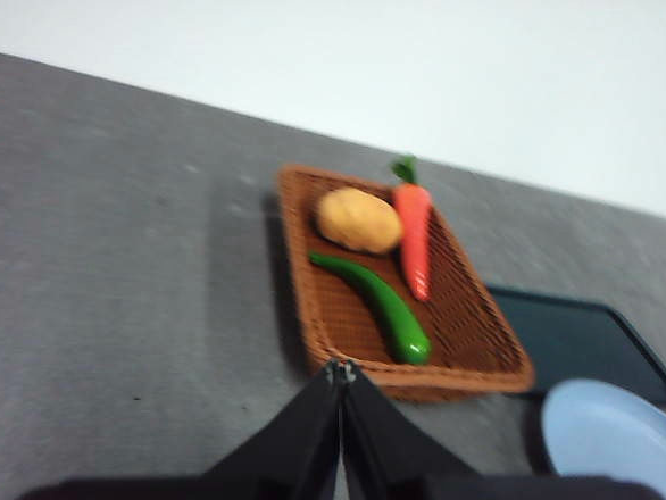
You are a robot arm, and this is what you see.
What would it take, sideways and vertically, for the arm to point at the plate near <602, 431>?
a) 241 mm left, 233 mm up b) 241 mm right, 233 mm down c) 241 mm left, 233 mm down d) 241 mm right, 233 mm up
b
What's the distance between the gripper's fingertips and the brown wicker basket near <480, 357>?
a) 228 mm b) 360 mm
b
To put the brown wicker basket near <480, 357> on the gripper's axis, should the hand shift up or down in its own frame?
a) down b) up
a
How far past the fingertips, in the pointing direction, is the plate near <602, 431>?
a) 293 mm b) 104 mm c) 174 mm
a
